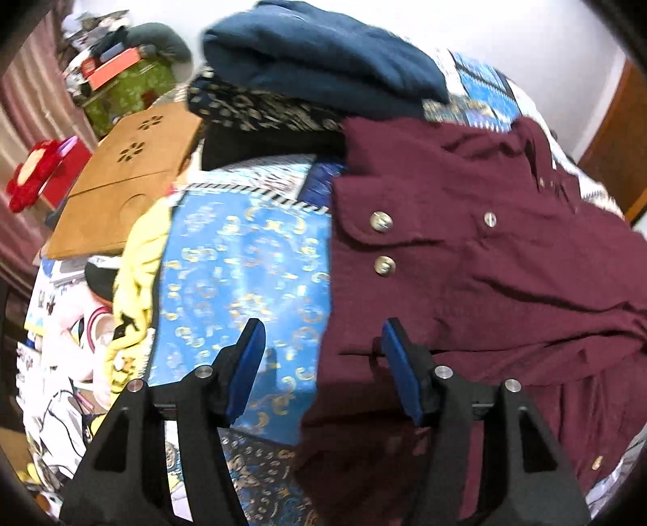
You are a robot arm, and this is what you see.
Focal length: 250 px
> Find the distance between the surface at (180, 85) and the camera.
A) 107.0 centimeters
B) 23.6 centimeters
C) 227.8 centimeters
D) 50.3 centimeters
A) 107.0 centimeters
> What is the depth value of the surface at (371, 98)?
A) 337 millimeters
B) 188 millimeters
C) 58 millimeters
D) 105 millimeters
B) 188 millimeters
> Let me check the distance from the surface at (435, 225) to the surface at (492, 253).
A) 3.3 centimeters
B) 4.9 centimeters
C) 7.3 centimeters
B) 4.9 centimeters
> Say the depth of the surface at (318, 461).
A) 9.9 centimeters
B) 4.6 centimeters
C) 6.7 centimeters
A) 9.9 centimeters
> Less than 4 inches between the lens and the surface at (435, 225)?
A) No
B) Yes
A) No
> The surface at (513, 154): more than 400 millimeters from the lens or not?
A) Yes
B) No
B) No
